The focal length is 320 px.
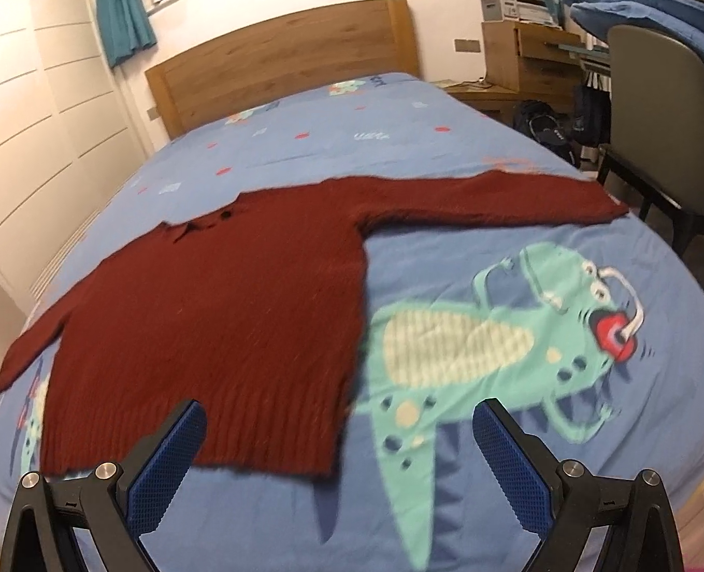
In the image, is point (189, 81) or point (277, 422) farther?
point (189, 81)

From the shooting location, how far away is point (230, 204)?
1.729ft

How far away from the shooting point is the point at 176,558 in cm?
16.1

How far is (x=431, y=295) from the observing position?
0.305m

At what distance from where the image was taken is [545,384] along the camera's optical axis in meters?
0.219

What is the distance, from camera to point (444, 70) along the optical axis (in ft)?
5.115

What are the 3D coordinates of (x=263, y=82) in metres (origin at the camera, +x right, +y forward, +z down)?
(-0.481, 1.492, -1.157)

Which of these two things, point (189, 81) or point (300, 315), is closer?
point (300, 315)

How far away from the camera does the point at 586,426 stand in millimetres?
184

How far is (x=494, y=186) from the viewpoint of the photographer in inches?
16.99

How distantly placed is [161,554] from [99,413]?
183mm

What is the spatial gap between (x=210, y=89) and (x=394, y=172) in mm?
1603

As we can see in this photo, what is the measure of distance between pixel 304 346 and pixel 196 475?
15.2 cm

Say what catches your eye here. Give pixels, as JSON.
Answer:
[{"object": "chair", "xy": [660, 124]}]

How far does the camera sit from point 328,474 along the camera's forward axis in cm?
20.3

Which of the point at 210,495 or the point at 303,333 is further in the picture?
the point at 303,333

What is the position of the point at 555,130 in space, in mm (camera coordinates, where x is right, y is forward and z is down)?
(1069, 1296, -838)

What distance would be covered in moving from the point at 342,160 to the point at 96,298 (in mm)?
530
